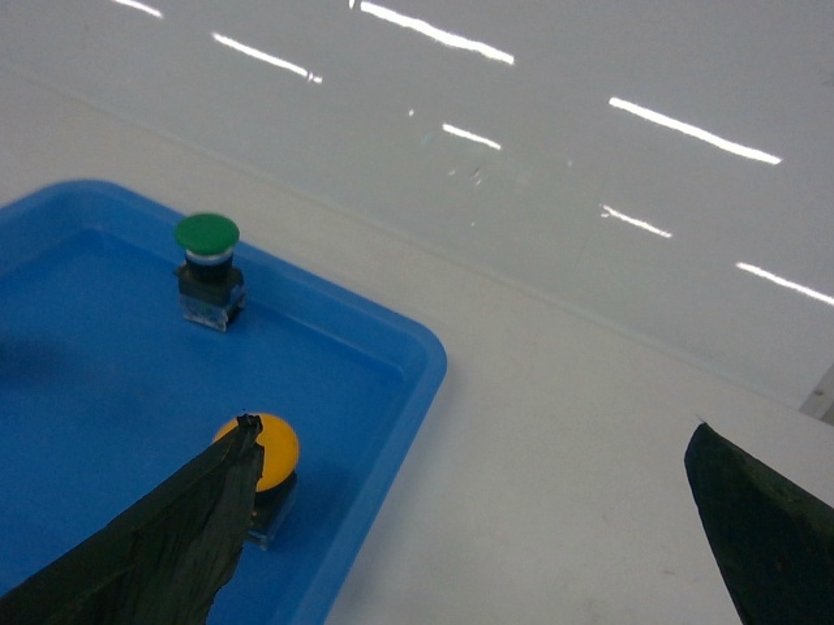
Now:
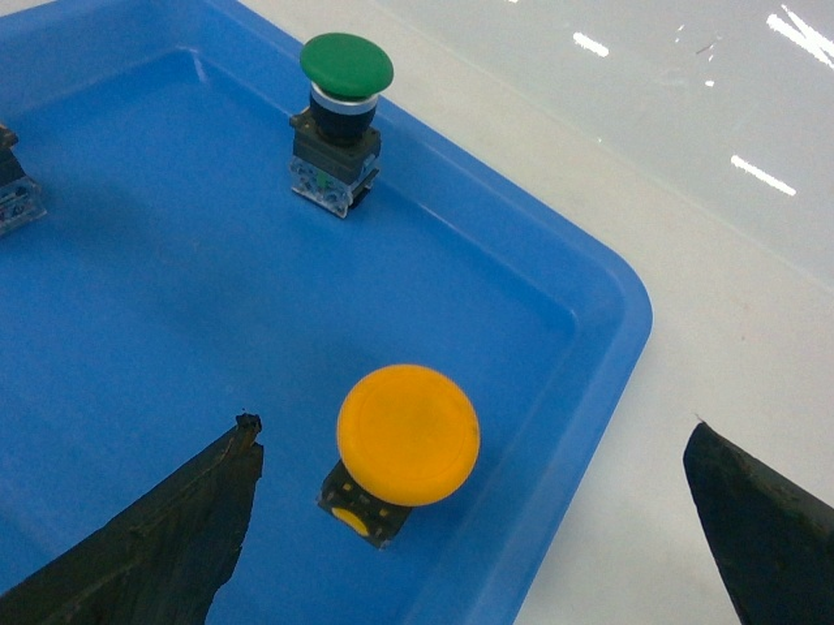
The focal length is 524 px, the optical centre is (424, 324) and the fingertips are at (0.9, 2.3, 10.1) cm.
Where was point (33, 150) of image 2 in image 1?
out of view
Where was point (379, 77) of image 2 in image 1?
[231, 238]
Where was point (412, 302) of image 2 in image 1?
[281, 381]
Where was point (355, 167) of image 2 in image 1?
[224, 296]
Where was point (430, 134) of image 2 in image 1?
[281, 263]
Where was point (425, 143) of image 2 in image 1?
[279, 269]
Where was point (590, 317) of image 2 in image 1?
[411, 369]
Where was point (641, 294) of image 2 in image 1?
[438, 348]
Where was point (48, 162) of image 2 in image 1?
out of view
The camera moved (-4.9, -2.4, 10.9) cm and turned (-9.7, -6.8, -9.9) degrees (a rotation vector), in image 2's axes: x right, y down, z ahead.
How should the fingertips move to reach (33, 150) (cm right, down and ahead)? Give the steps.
Same point in image 1: out of view, so can't triangulate
Estimated depth ~ 24.5 cm
Right of the camera = (x - centre x) * depth / focal length = (33 - 424) * 24.5 / 524 = -18.3 cm
Down from the camera = (y - centre y) * depth / focal length = (150 - 324) * 24.5 / 524 = -8.1 cm
Offset = (right, down, depth) - fingertips = (-18.3, -8.1, 24.5) - (0.9, 2.3, 10.1) = (-19.2, -10.4, 14.4) cm
Would closing now pinch that exact spot? no
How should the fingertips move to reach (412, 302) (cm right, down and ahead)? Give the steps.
Same point in image 1: (281, 381)
Lens distortion: small
Without the rotation = (281, 381) rotated by (9.7, 6.8, 9.9) degrees = (346, 273)
Shift in x = 346 - 412 = -66 px
Pixels from centre = 346 - 424 = -78 px
Depth = (focal length * move right - pixels from centre * move ahead) / shift = (524 * (-4.9) - (-78) * 10.9) / (-66) = (-2567.6 - (-850.2)) / (-66) = -1717.4 / (-66) = 26.0 cm
Right of the camera = (x - centre x) * depth / focal length = (412 - 424) * 26.0 / 524 = -0.6 cm
Down from the camera = (y - centre y) * depth / focal length = (302 - 324) * 26.0 / 524 = -1.1 cm
Offset = (right, down, depth) - fingertips = (-0.6, -1.1, 26.0) - (0.9, 2.3, 10.1) = (-1.5, -3.4, 15.9) cm
Would closing now pinch that exact spot? no
